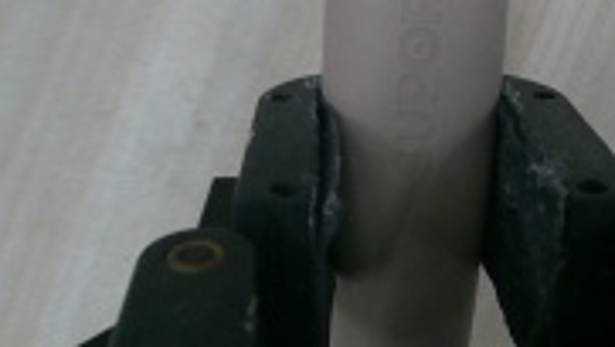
| range to the surface at (205, 311) | 6.6 cm |
| distance from camera to the surface at (423, 188) | 9.2 cm |
| distance between the surface at (494, 253) and the surface at (56, 307) | 9.1 cm |
| the surface at (56, 307) depth | 14.9 cm |
| straight-line distance the surface at (507, 124) to the surface at (555, 96) | 0.8 cm |
